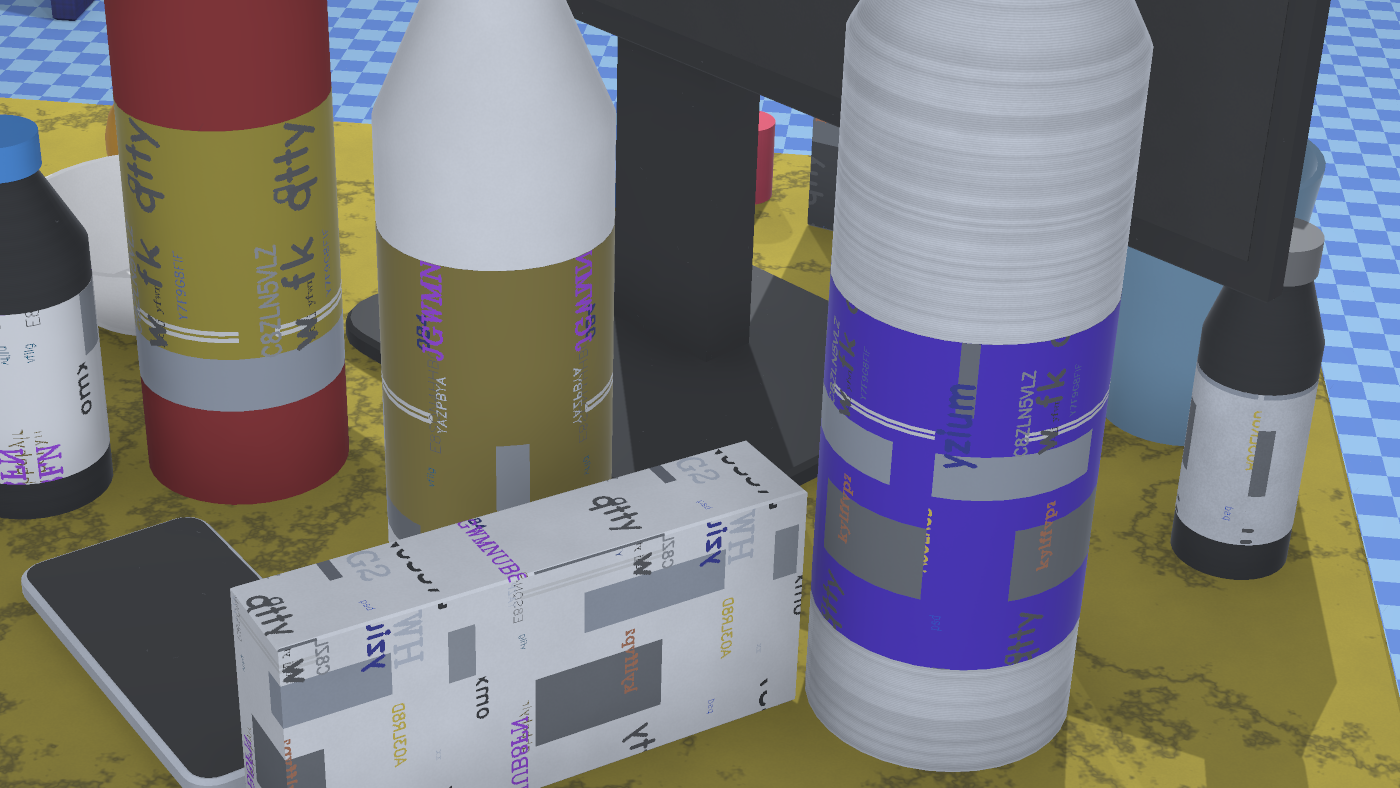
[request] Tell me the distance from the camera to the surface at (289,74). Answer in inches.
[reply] 32.5
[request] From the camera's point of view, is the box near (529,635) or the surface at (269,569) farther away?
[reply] surface at (269,569)
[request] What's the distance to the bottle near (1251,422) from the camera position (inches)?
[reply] 33.0
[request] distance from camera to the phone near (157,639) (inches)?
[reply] 31.7
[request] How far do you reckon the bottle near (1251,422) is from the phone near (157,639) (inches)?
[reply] 15.0
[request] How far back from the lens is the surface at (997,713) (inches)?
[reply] 30.0
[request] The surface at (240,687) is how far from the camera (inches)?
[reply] 28.4
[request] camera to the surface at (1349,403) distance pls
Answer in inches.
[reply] 92.4
